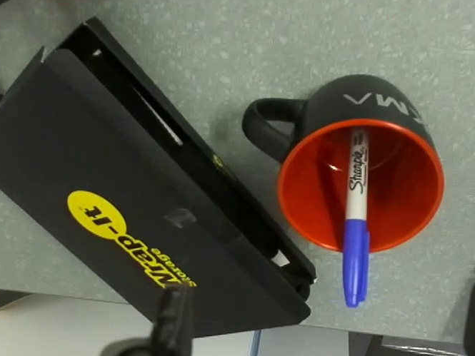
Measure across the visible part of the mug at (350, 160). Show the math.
Physical size ≈ 8.7 cm
Edge pixels: (278, 196), (424, 124)
Size in pixels = √((424 − 278)² + (196 − 124)²) = 163 px
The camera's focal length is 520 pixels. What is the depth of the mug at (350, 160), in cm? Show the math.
Distance = focal length × physical size / size in pixels = 520 × 8.7 / 163 = 27.8 cm
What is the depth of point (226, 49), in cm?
34.4
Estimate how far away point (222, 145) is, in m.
0.389
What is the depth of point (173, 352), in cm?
12.3
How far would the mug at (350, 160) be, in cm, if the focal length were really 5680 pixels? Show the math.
Distance = focal length × physical size / size in pixels = 5680 × 8.7 / 163 = 303.2 cm
